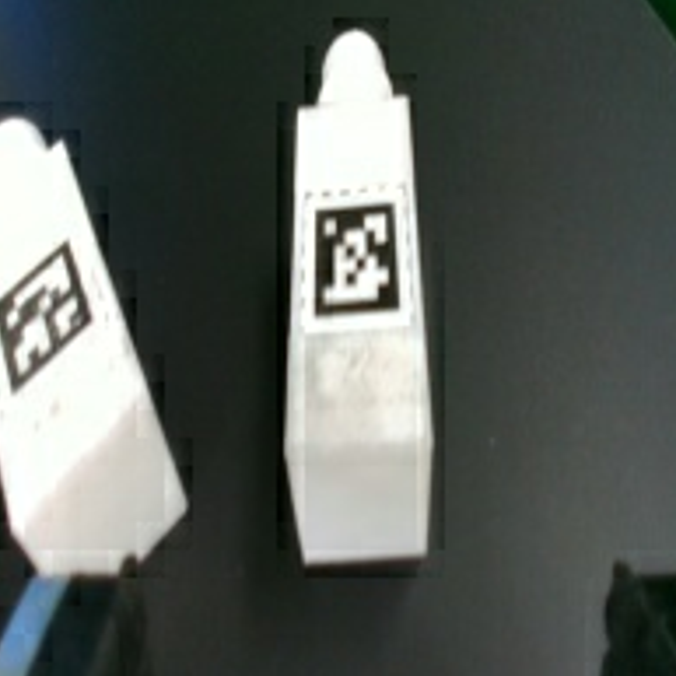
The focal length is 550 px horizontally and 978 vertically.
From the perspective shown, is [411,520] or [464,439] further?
[464,439]

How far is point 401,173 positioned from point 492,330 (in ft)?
0.13

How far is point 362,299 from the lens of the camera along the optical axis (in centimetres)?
12.8

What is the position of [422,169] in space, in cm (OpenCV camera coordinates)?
(2.8, -3.2, 18.4)

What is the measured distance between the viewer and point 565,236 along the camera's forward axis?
16.9 centimetres

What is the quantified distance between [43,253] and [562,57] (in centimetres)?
17.1

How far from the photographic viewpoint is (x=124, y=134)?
202 mm

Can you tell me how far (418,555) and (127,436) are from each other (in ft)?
0.23

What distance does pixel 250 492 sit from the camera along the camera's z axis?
14.7 cm

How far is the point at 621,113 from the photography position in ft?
0.61

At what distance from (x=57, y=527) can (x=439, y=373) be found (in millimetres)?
97

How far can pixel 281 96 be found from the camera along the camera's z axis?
0.20 m

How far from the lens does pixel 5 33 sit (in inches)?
9.03

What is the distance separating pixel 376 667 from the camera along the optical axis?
0.13 m

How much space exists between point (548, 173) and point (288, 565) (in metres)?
0.11

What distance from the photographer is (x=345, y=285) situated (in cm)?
13.0

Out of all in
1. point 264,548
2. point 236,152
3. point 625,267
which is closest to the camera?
point 264,548

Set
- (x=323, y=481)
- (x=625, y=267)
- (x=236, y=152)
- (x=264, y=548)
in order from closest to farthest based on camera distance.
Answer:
(x=323, y=481)
(x=264, y=548)
(x=625, y=267)
(x=236, y=152)

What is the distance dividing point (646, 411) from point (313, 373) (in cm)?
9.0

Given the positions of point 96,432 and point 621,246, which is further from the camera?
point 621,246

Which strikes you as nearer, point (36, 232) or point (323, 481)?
point (323, 481)

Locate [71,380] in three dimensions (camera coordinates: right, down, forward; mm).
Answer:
(-61, 5, 127)

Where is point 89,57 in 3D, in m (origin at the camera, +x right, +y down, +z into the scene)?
(-0.099, -0.063, 0.219)
